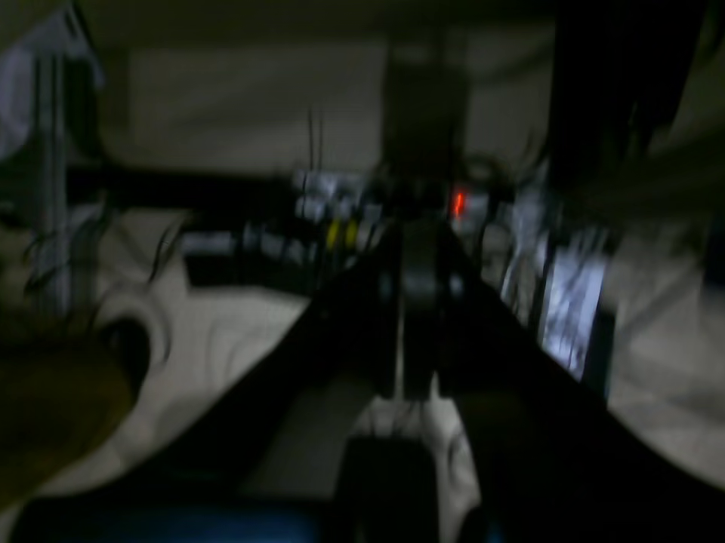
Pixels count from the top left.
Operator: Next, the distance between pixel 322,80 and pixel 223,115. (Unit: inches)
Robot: about 4.8 inches
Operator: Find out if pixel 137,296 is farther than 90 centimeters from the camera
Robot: no
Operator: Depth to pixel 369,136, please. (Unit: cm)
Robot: about 45.4 centimeters
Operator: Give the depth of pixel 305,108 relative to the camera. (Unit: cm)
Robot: about 46.9 centimeters
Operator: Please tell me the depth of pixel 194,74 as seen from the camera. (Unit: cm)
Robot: about 49.9 centimeters
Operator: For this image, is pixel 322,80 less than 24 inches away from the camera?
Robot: yes
